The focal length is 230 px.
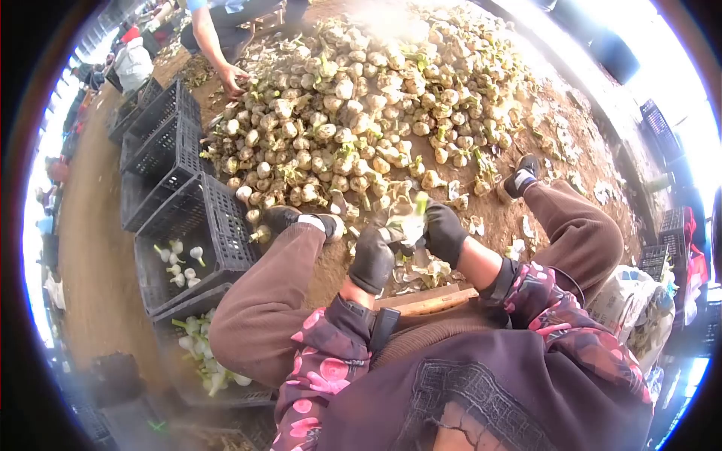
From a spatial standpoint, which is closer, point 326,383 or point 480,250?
point 326,383

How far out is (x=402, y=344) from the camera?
0.33 meters

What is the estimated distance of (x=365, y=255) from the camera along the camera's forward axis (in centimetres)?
33.1

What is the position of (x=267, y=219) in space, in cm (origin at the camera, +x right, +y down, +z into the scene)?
(-33.3, -3.9, 64.7)

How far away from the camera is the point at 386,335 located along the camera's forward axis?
32.8 centimetres

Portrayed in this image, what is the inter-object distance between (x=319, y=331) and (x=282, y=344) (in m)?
0.08

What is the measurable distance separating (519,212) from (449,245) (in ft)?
1.60

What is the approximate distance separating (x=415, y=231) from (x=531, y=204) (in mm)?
418

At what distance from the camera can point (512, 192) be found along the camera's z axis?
0.62m

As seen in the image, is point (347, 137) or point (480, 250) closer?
point (480, 250)

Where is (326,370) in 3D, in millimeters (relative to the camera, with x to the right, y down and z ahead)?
(-74, 197, 285)

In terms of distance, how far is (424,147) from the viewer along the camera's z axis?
0.71m

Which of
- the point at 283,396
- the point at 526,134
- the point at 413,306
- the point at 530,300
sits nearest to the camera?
the point at 283,396

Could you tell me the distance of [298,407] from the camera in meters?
0.23

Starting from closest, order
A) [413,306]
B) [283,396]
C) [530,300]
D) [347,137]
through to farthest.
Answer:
[283,396] < [530,300] < [413,306] < [347,137]

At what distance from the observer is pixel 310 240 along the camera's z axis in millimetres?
544

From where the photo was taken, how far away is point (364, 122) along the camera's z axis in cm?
59.0

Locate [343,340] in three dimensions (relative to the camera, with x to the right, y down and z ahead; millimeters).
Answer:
(-47, 150, 298)

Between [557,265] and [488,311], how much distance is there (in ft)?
0.60

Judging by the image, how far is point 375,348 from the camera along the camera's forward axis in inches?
12.83

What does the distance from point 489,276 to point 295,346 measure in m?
0.32

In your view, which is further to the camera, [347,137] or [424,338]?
[347,137]

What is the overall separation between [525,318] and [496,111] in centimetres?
64.6
